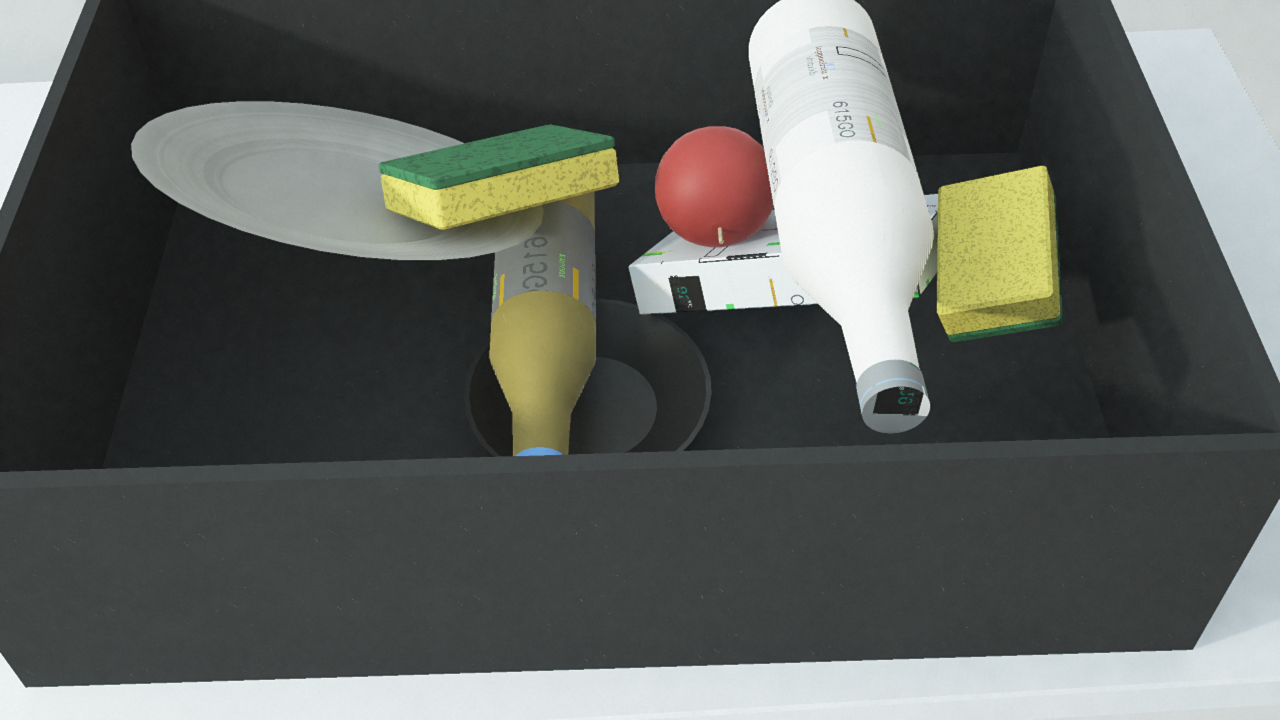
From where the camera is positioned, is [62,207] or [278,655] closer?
[278,655]

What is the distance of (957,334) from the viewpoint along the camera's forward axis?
2.433ft

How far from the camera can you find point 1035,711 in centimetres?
71.0

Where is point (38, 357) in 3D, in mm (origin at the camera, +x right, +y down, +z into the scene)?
(-311, -1, 712)

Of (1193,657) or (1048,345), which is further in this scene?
(1048,345)

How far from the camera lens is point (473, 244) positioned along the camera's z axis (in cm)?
73.6

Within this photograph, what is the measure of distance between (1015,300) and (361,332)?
15.65 inches

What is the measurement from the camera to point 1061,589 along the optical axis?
663 mm

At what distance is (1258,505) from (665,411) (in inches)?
12.84

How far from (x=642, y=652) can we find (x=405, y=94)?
42.0 cm

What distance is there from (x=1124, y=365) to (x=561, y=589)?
0.35m

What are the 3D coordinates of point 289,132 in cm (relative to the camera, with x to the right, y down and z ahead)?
(-21.2, -13.8, 83.3)

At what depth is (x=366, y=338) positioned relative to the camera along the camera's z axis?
858mm

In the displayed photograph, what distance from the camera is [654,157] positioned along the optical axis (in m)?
0.96

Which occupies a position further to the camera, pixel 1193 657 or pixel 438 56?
pixel 438 56

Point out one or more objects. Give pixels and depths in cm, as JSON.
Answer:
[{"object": "sponge", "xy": [498, 175], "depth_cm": 73.1}]

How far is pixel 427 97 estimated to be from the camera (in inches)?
36.07

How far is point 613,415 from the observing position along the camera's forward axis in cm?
81.0
